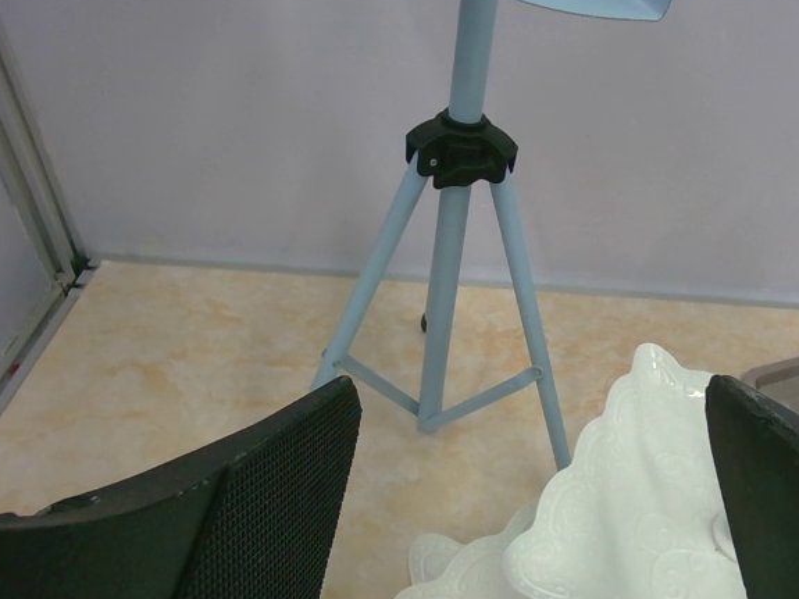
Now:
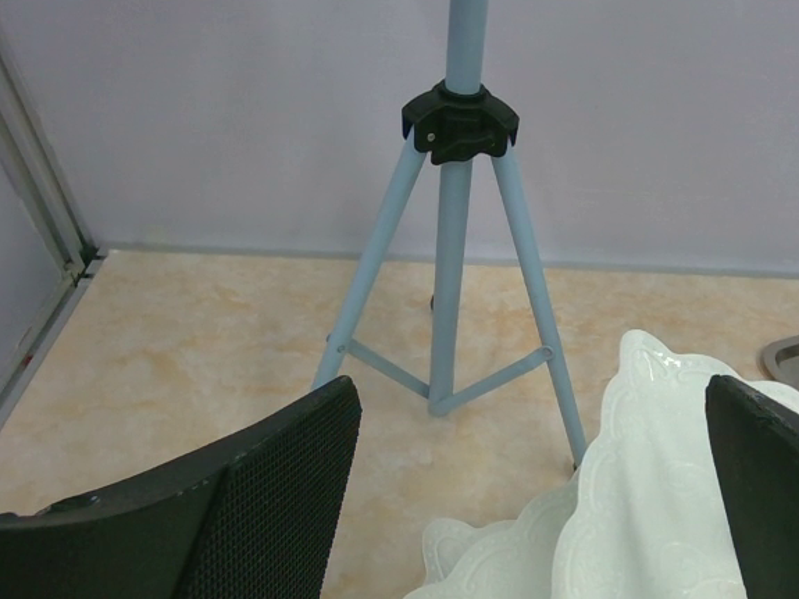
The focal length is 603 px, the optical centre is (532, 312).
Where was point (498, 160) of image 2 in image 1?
[496, 186]
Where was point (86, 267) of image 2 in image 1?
[77, 277]
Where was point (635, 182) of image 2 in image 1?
[623, 210]
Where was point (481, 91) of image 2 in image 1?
[482, 120]
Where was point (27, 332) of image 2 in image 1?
[14, 341]
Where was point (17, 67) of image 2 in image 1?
[21, 79]
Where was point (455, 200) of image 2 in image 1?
[452, 223]
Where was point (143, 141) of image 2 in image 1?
[142, 154]
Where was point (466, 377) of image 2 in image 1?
[454, 395]
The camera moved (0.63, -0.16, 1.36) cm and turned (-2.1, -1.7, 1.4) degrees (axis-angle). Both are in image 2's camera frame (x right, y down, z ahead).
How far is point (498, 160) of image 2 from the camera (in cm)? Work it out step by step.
Match in image 1: (496, 186)
Lens distortion: small
Without the rotation = (496, 186) rotated by (2.1, 1.7, -1.4) degrees = (510, 164)
Disparity in x = 510 − 498 = 12 px
Pixels from centre = 510 − 532 = -22 px
Depth = (focal length × move right − pixels from centre × move ahead) / disparity = (603 × 0.63 − (-22) × 1.36) / 12 = (379.89 − (-29.92)) / 12 = 409.81 / 12 = 34.2 cm
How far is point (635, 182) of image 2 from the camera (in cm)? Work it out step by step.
Match in image 1: (623, 210)
Lens distortion: small
Without the rotation = (623, 210) rotated by (2.1, 1.7, -1.4) degrees = (639, 184)
Disparity in x = 639 − 635 = 4 px, too small to triangulate
Estimated depth ≈ 67.6 cm
